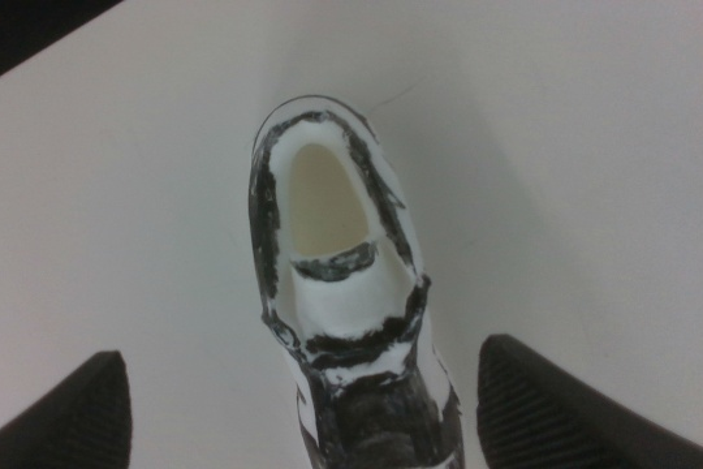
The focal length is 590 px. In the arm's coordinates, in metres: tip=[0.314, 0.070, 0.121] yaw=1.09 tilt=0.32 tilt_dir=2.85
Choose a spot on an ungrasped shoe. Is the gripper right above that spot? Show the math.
Ungrasped shoe: pixel (345, 272)
Going straight down, the gripper lands at: (318, 335)
Error right in the image ~ 0.008 m
Error up in the image ~ 0.018 m
Image right, in the arm's axes = (cos(yaw), sin(yaw)) = (cos(1.09), sin(1.09)) = (0.462, 0.887)
Image up, in the arm's axes = (-sin(yaw), cos(yaw)) = (-0.887, 0.462)
Move = error right * image right + error up * image up = 0.008 * (0.462, 0.887) + 0.018 * (-0.887, 0.462) = (-0.012, 0.015) m
Target = tip + move = (0.314, 0.070) + (-0.012, 0.015) = (0.302, 0.085) m
Distance to move = sqrt((-0.012)**2 + 0.015**2) = 0.019 m
Lined up (within 0.02 m)? 0.019 < 0.02, so yes
